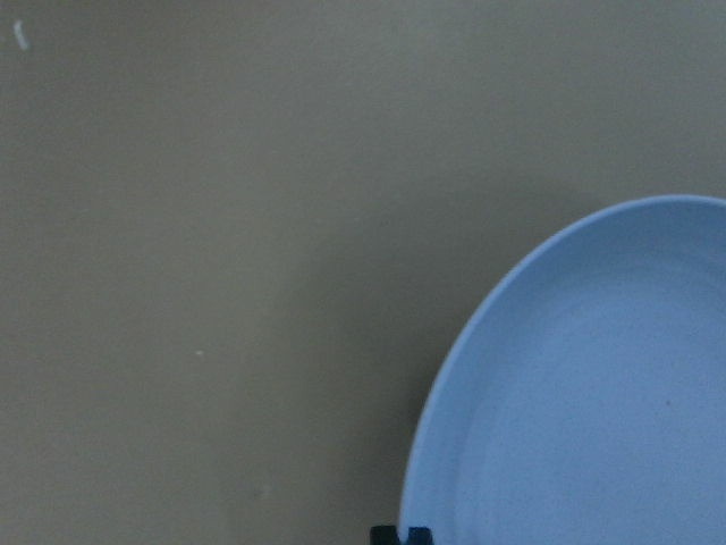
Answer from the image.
Input: The surface at (x=175, y=439) — depth? (Unit: centimetres) Number only.
Output: 17.7
Input: Please tell me the depth of the surface at (x=573, y=370) as seen from the camera. (Unit: centimetres) Number only.
Output: 19.3
Input: camera to the surface at (x=36, y=226) distance pls
(Unit: centimetres) Number only.
Output: 17.2
